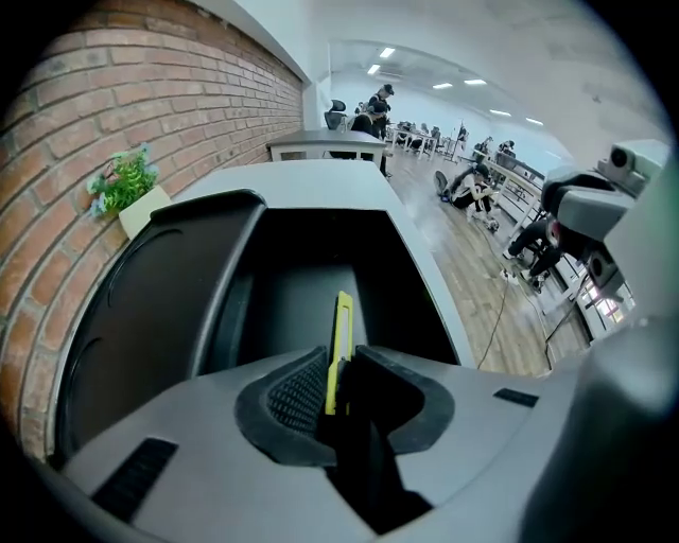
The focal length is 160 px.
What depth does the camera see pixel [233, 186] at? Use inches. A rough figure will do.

14

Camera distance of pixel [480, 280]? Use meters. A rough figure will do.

1.14

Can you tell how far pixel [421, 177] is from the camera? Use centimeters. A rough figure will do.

276

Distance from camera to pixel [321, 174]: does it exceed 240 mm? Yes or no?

yes

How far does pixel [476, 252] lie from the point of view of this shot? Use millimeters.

1376

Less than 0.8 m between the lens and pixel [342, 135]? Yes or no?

no

